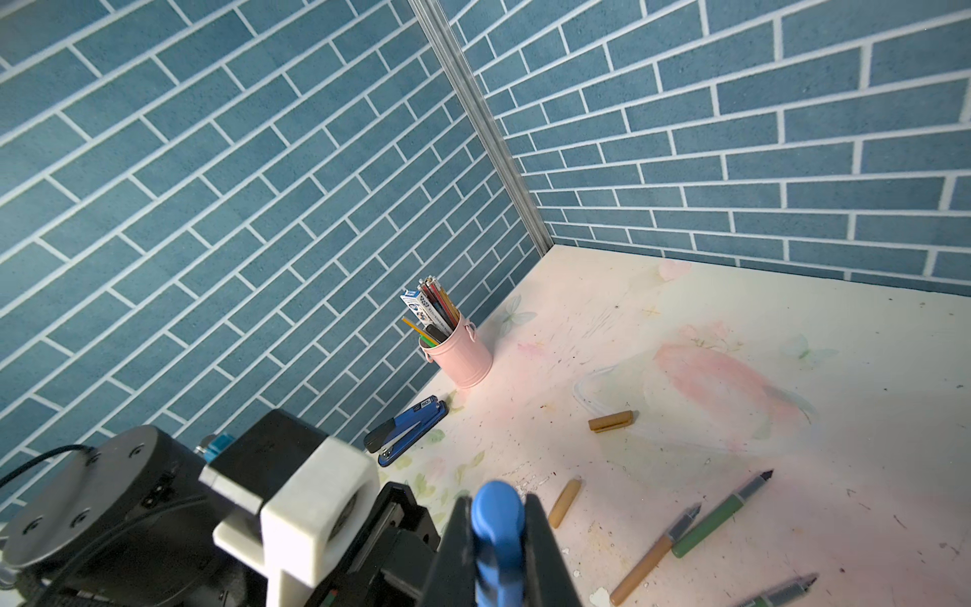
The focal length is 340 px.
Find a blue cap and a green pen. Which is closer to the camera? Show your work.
Blue cap: pixel (497, 507), depth ≈ 8.1 cm
Green pen: pixel (730, 507), depth ≈ 33.2 cm
Comparison: 8.1 < 33.2
Closer to the camera: blue cap
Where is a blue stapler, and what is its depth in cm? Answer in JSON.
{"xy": [423, 416], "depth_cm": 61.9}
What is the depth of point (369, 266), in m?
0.663
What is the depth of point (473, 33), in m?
0.594
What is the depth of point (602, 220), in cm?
68.1
